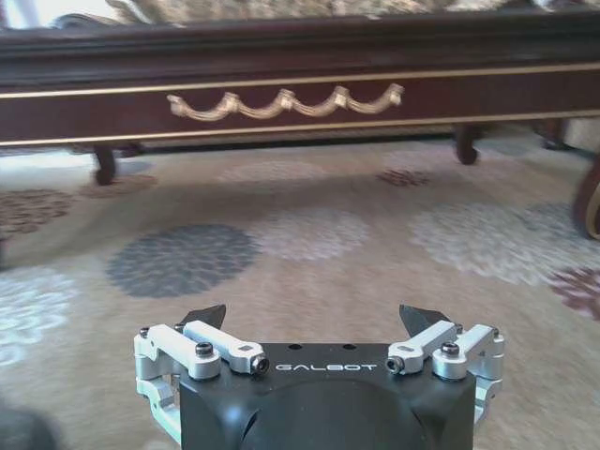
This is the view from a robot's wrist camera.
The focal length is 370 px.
Looking at this photo, what's the depth of the table at pixel 281,108? Report lengths in centimeters. No need to be exact. Answer in a sentence. Its depth is about 73 centimetres.
Does the camera see the point at 486,432 from a shorter distance than the point at 240,176? Answer yes or no. yes
dist the point at 163,236 to the point at 270,200? Report lengths in centimeters. No need to be exact. Tell me briefly. About 38 centimetres apart.
Nearer to camera: the point at 270,200, or the point at 261,175? Tell me briefly. The point at 270,200.
Between the point at 163,236 and the point at 86,294, which is further from where the shot was taken? Tell me briefly. Farther: the point at 163,236
